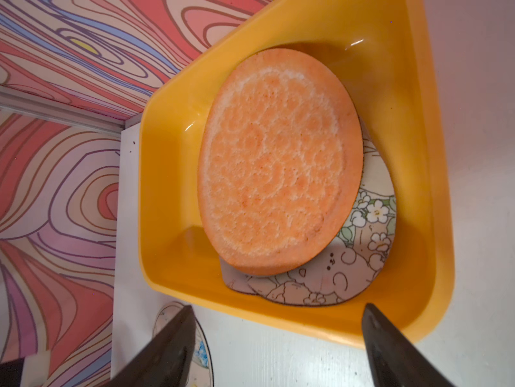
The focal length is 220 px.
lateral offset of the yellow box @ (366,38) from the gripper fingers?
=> 0.077 m right
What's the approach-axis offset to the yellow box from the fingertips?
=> 0.182 m
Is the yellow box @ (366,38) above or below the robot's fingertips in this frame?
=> above
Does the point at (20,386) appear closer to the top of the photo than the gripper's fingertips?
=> no
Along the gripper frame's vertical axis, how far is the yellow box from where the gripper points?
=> 0.119 m up
